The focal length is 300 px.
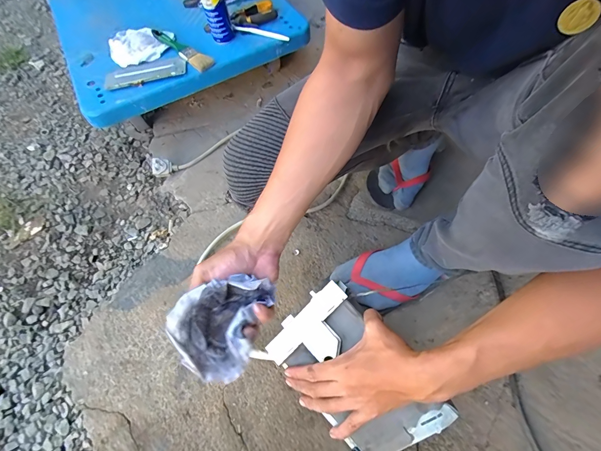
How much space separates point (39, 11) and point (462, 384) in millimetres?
1722

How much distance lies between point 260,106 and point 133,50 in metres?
0.33

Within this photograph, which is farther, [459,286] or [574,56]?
[459,286]

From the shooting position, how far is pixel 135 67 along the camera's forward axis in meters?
0.69

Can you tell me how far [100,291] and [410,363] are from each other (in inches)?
23.86

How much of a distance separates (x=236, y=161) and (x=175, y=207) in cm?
34.5

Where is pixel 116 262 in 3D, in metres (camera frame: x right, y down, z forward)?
(-0.402, 0.081, 0.656)

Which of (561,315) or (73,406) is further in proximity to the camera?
(73,406)

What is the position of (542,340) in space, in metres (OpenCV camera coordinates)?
(0.248, 0.118, 0.309)

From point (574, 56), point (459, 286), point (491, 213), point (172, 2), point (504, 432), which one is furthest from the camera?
point (172, 2)

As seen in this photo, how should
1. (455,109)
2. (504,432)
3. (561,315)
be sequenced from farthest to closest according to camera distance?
(504,432) → (455,109) → (561,315)

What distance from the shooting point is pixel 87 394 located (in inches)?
20.12

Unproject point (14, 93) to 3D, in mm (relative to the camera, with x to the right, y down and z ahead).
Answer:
(-869, -400, 914)

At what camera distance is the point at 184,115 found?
861 millimetres

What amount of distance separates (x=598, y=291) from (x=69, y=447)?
755 millimetres

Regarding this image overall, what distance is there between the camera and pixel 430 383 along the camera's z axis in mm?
340

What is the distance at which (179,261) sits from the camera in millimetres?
629

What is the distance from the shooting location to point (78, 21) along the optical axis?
810mm

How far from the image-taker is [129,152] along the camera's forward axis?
0.82m

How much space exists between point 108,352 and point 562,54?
711 millimetres

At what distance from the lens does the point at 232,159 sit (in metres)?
0.45

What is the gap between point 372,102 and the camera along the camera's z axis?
36.4 centimetres

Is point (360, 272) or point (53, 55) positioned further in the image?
point (53, 55)
